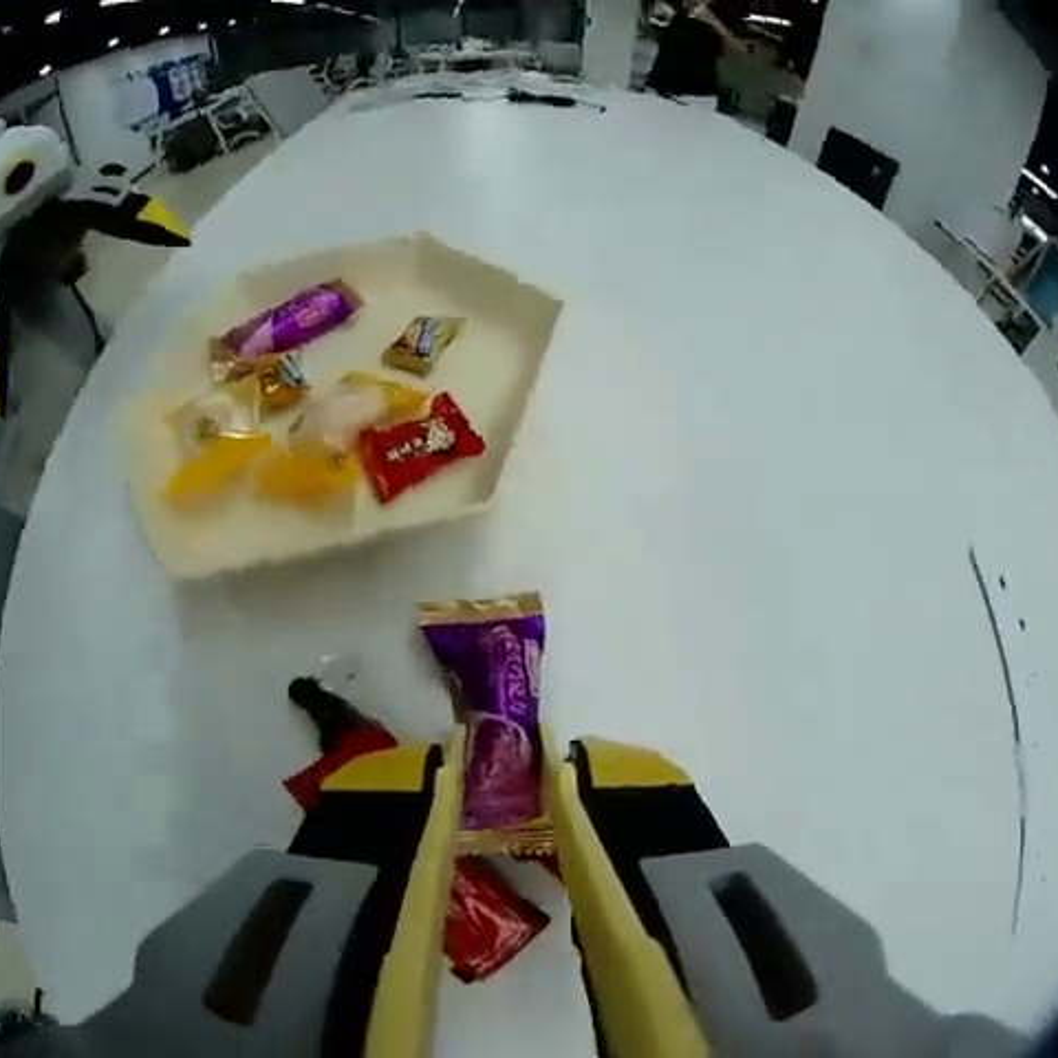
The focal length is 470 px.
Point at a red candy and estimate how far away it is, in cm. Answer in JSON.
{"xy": [402, 452], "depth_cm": 17.0}
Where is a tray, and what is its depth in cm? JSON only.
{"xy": [408, 276], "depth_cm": 24.0}
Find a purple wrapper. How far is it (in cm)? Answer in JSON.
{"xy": [490, 655], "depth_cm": 13.9}
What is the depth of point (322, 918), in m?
0.043
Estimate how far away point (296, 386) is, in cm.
19.2
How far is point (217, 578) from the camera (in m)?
0.162
